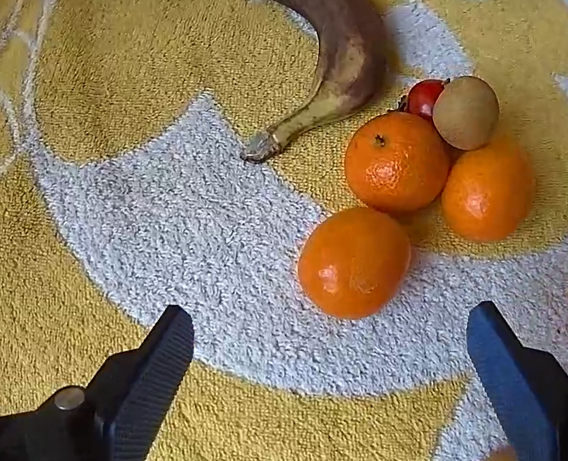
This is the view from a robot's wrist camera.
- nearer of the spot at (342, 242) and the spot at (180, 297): spot at (342, 242)
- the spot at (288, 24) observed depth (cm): 20.3
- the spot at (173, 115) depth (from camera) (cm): 19.1
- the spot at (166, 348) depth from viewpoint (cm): 9.6
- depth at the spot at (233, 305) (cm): 17.0
